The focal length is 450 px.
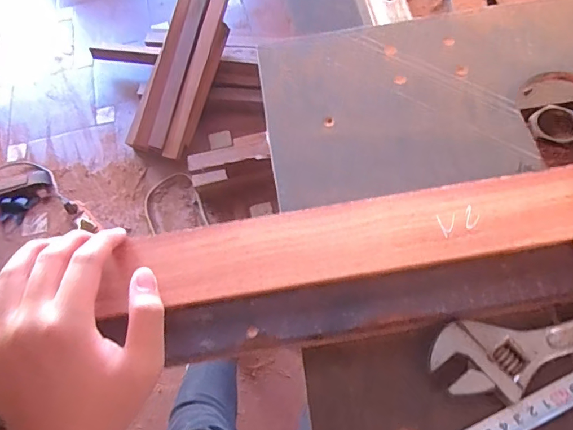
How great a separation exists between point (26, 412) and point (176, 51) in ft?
4.55

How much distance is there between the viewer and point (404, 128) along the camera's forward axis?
379mm

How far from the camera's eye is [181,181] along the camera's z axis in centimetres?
143.4

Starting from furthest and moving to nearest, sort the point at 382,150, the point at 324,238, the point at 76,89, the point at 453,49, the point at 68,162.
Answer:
the point at 76,89 → the point at 68,162 → the point at 453,49 → the point at 382,150 → the point at 324,238

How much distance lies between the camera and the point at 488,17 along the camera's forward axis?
431 millimetres

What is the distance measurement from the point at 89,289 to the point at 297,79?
256 millimetres

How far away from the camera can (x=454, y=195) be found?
0.31 metres

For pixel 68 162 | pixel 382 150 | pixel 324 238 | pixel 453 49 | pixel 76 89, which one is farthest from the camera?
pixel 76 89

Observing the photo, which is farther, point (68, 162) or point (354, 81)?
point (68, 162)

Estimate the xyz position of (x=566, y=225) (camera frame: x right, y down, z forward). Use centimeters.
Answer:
(18.1, 0.7, 29.2)

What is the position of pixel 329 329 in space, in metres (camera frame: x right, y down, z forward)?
(0.027, 0.071, 0.278)

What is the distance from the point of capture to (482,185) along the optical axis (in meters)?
0.31

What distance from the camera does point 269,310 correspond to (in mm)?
287

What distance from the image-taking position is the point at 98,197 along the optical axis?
1409mm

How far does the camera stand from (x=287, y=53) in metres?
0.43

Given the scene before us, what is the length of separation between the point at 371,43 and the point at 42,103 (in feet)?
5.21

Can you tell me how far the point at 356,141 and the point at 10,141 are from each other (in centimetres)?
160.3

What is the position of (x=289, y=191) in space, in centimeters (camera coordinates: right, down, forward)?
(0.2, -1.8, 35.7)

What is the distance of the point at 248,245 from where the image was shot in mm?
303

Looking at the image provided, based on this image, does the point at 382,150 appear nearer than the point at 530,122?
Yes

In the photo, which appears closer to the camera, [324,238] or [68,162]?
[324,238]

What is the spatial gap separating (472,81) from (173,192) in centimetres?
115.4

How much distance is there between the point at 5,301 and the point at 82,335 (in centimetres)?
5.9
